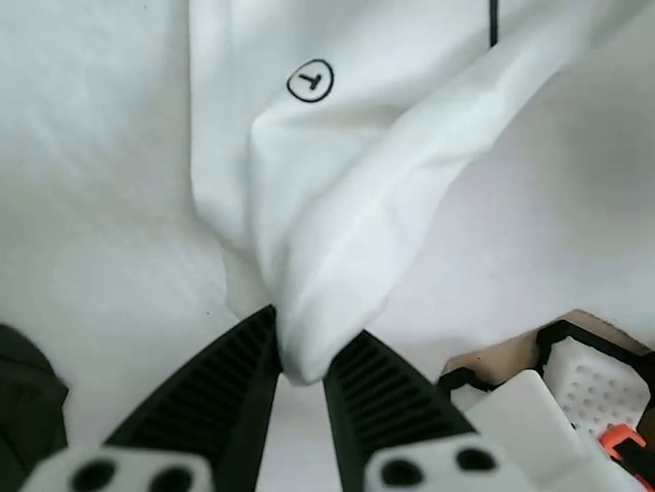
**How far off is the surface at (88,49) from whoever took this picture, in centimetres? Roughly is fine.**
15cm

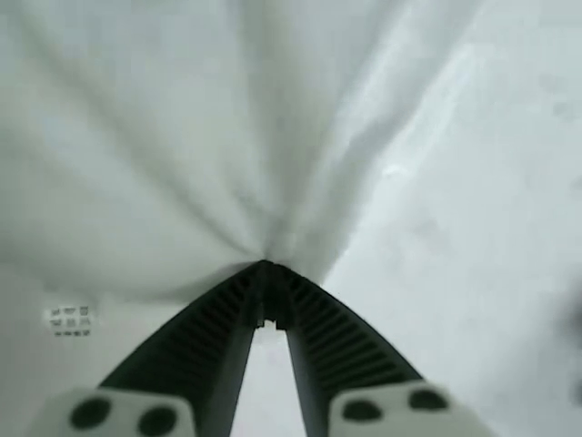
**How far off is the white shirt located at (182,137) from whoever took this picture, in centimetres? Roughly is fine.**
11cm

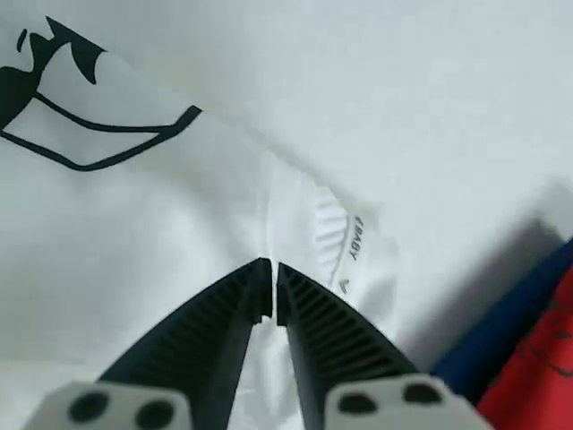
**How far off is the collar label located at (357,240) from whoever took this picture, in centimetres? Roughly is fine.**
19cm

